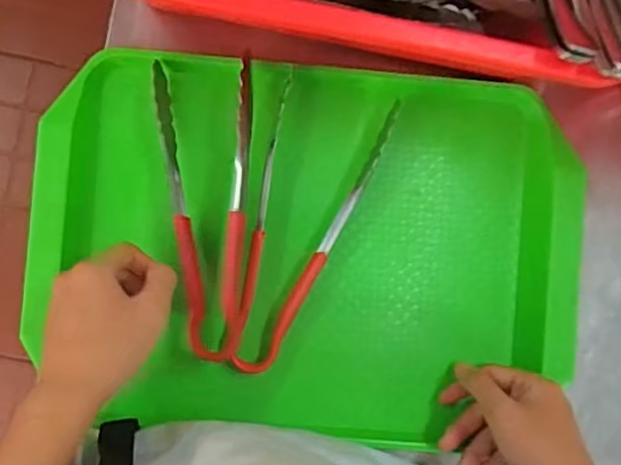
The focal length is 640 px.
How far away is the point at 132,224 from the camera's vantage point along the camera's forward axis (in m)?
0.51

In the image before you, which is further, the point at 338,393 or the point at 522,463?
the point at 338,393

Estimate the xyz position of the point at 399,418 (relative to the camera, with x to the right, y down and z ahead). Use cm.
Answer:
(6.9, 15.0, 52.0)

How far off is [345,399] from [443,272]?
13.0cm

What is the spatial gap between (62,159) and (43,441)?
22.2 centimetres

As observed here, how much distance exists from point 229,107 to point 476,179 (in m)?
0.21

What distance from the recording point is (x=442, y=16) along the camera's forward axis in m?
0.52

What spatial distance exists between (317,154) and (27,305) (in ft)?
0.84

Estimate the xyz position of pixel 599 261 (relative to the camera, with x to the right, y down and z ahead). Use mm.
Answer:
(237, 26, 572)

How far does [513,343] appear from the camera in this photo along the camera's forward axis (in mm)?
538

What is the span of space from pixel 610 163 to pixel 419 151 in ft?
0.54

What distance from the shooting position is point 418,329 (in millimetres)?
533

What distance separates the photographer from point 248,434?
0.41m

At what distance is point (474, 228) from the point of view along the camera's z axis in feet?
1.78

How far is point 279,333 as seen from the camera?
19.53 inches

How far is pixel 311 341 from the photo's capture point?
1.696 feet

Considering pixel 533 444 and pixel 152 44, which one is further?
pixel 152 44

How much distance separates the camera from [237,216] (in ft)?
1.53

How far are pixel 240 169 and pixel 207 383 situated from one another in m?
0.17

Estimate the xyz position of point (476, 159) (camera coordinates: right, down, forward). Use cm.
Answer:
(12.9, -5.7, 53.9)
